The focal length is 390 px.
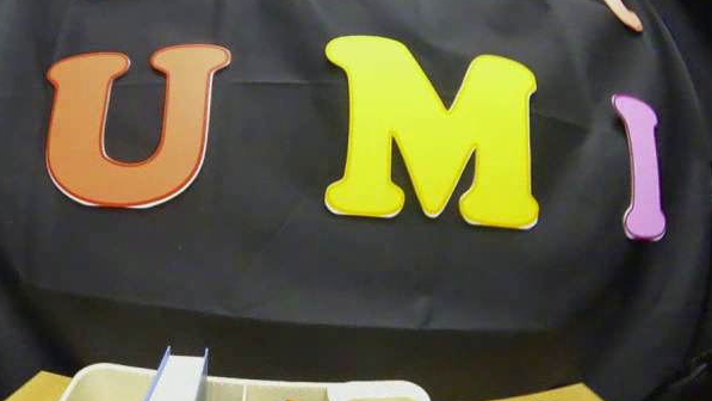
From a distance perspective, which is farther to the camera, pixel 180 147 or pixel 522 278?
pixel 522 278

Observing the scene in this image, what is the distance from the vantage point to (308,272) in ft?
1.684

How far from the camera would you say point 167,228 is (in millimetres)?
471

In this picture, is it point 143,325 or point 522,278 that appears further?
point 522,278

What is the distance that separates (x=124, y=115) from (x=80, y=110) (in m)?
0.077

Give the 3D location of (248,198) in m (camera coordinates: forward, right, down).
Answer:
(0.500, -0.146, -0.003)

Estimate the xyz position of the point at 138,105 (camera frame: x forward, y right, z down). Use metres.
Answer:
(0.467, -0.299, -0.168)

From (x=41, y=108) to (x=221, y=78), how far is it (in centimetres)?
29.9

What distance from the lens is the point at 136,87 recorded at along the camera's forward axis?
46.7 cm

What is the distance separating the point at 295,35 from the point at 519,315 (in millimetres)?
599

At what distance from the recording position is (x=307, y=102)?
521mm

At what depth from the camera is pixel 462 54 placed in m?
0.563

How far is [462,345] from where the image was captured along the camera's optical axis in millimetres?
554

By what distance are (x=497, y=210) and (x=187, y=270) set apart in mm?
479

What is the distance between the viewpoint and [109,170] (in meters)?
0.452

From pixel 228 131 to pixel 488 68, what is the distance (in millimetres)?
437

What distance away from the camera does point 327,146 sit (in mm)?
526

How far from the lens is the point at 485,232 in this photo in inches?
22.34

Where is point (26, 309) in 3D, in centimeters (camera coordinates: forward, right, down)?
(41.1, -52.0, 19.8)

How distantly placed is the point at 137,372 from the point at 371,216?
37.7cm
